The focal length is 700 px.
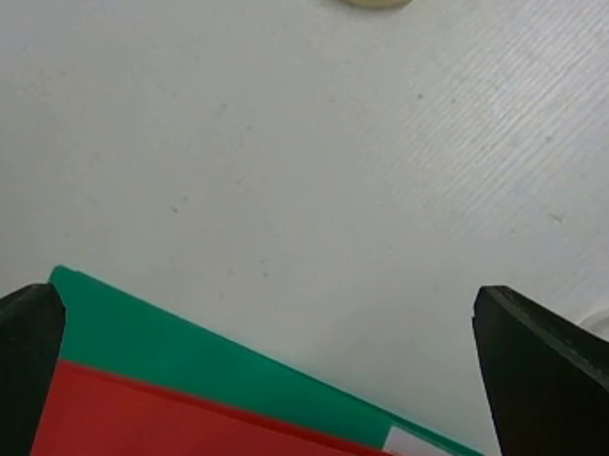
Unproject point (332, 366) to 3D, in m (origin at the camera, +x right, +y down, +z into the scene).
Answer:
(0.014, 0.069, 0.350)

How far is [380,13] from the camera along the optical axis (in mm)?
347

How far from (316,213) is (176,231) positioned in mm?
75

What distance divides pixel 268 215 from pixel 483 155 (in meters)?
0.111

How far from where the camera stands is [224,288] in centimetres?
36.0

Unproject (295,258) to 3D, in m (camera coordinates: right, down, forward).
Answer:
(-0.005, 0.015, 0.354)

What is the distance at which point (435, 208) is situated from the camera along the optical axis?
1.118 ft

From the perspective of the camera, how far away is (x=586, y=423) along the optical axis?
0.095 metres

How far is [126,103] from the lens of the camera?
37.1cm

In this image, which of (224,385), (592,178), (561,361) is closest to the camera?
(561,361)

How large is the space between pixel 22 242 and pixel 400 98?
22.0 centimetres

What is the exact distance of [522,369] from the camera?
121 millimetres

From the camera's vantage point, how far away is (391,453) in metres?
0.327

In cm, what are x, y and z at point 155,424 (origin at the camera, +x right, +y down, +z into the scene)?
(-7.7, 10.1, 35.6)

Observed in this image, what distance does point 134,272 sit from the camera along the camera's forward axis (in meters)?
0.370

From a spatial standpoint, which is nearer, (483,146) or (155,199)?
(483,146)

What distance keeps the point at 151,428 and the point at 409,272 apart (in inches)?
6.08

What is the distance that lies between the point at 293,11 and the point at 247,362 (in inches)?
7.14

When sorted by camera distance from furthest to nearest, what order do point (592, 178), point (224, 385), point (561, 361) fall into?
1. point (224, 385)
2. point (592, 178)
3. point (561, 361)

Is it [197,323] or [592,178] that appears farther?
[197,323]

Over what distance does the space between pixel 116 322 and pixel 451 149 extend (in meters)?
0.196

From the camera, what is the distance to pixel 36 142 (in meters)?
0.381

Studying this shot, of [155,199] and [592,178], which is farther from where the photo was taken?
[155,199]
